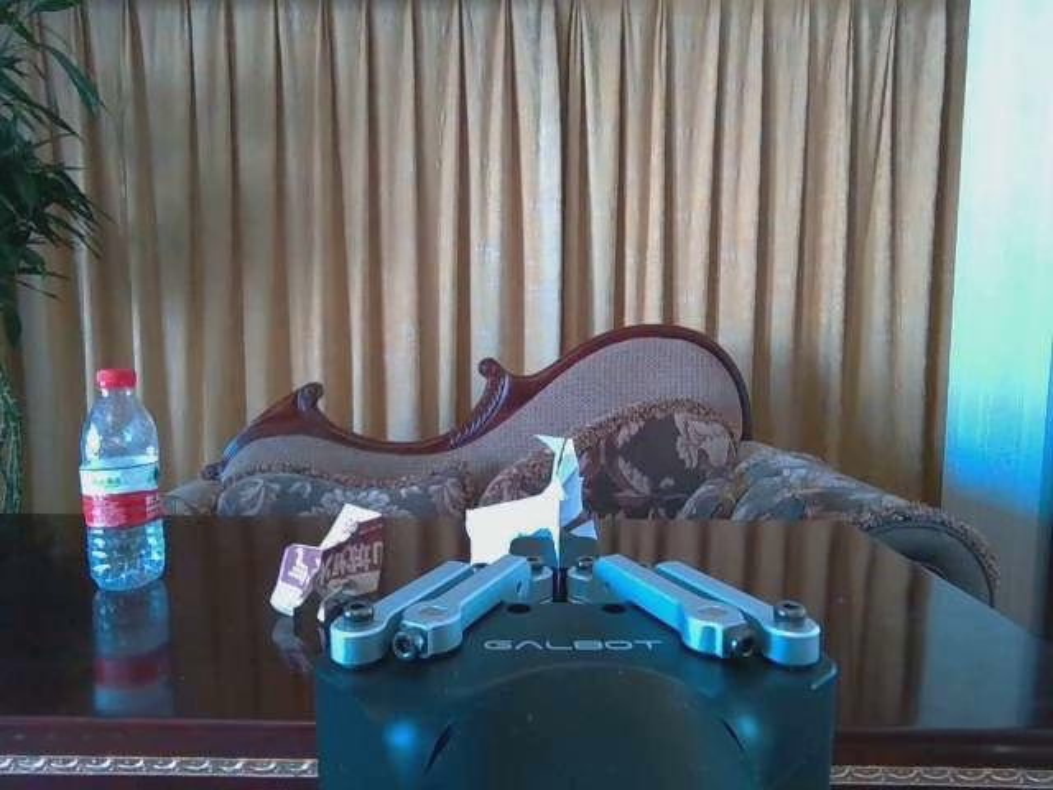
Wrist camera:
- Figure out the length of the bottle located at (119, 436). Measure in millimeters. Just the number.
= 205
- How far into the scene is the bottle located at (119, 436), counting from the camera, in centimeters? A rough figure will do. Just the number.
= 59
